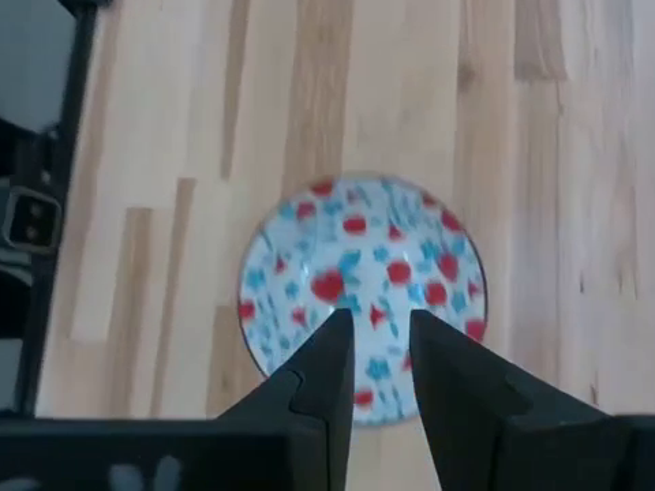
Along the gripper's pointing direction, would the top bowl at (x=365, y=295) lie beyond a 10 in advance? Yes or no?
no
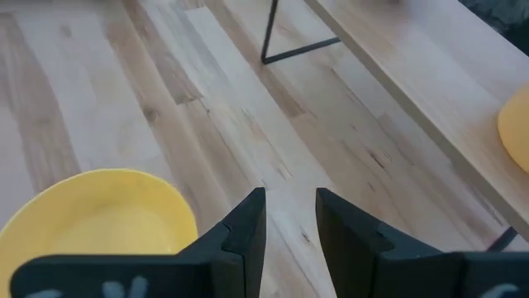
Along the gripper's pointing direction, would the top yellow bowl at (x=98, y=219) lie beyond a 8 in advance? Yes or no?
no
